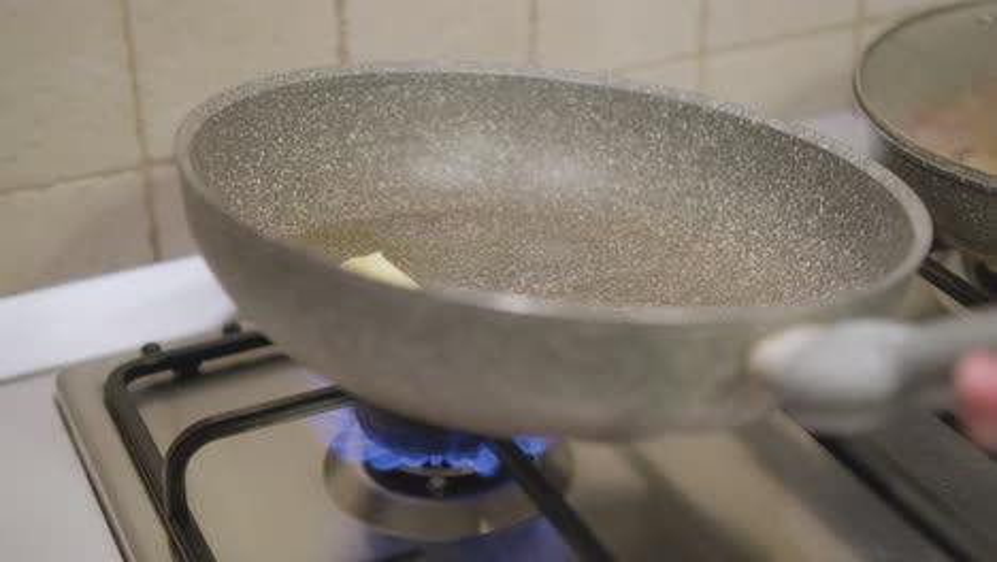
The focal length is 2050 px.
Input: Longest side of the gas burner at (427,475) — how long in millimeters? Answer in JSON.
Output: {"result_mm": 97}
